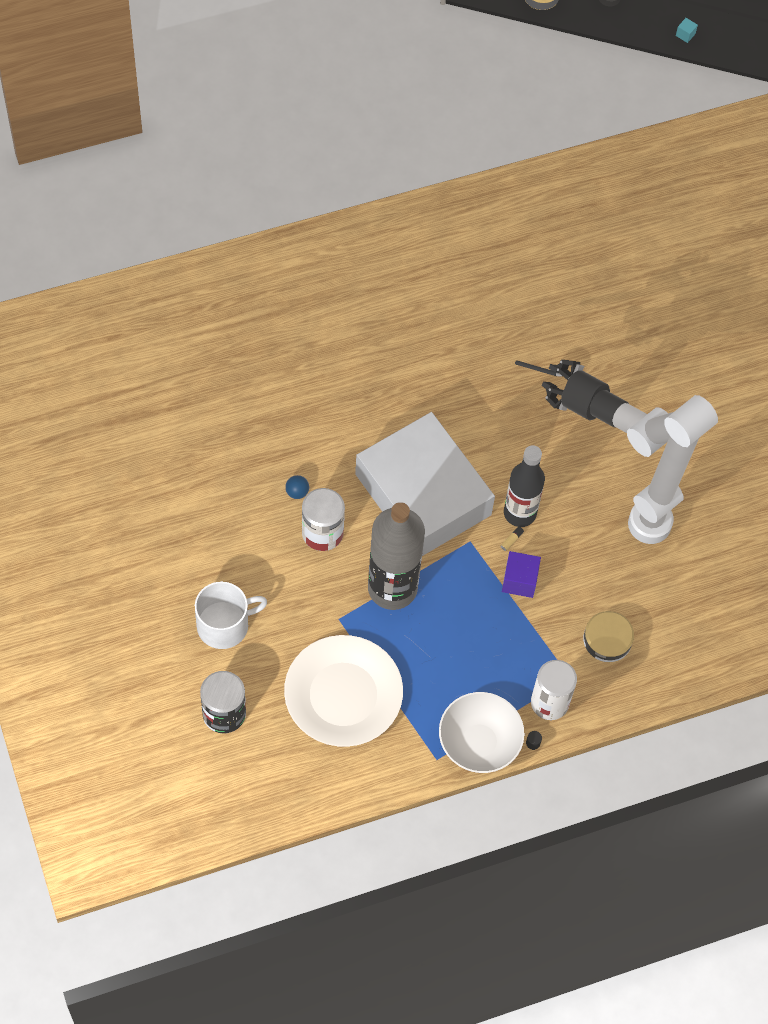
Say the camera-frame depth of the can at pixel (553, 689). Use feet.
It's 12.0 feet away.
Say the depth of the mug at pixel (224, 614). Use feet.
It's 12.6 feet away.
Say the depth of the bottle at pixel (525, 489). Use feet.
It's 12.5 feet away.
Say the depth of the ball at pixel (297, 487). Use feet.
It's 12.8 feet away.
